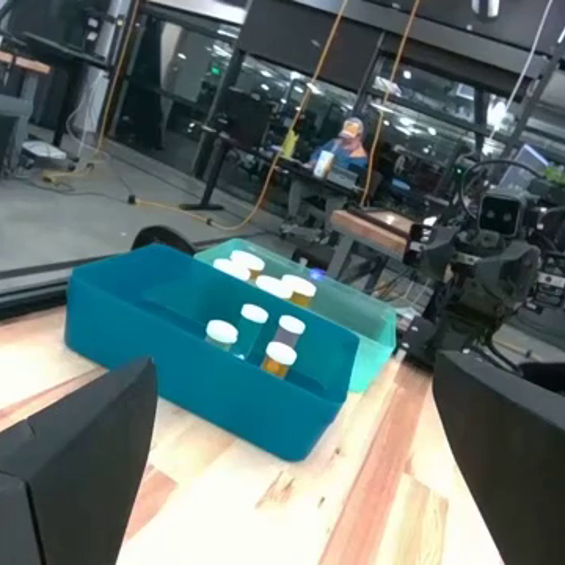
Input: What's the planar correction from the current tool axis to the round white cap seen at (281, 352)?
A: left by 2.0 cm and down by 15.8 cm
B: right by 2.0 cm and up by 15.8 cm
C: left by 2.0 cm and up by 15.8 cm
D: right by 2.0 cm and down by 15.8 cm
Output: D
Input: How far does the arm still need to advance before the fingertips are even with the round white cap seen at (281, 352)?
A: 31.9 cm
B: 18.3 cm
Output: A
